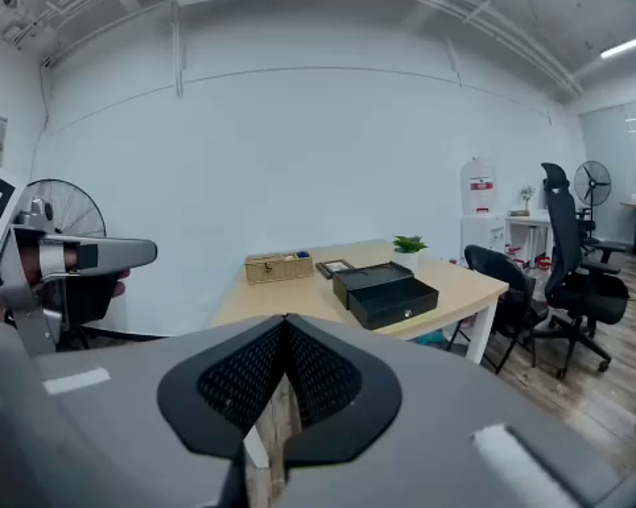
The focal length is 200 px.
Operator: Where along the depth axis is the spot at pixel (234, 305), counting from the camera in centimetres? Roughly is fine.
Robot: around 67 cm
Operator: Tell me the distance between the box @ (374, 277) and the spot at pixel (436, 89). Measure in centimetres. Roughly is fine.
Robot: around 193 cm
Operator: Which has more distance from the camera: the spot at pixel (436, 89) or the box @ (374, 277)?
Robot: the spot at pixel (436, 89)
